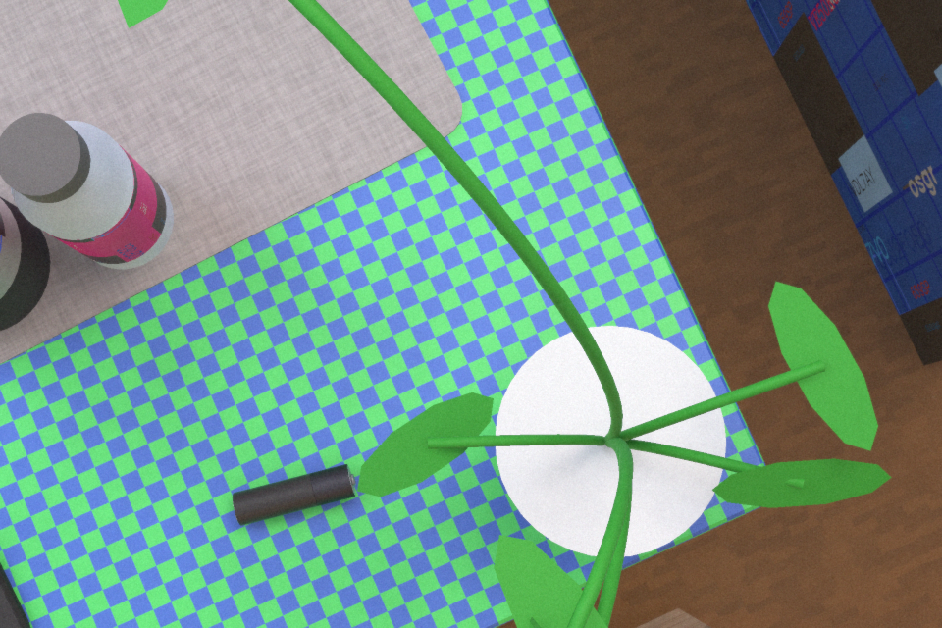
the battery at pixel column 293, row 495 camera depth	59.0 cm
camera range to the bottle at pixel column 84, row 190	51.4 cm
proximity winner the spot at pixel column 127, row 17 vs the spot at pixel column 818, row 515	the spot at pixel column 127, row 17
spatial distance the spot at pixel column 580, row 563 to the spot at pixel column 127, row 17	37.0 cm
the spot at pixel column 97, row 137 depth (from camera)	52.6 cm
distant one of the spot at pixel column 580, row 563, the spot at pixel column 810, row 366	the spot at pixel column 580, row 563
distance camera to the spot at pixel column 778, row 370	135.0 cm
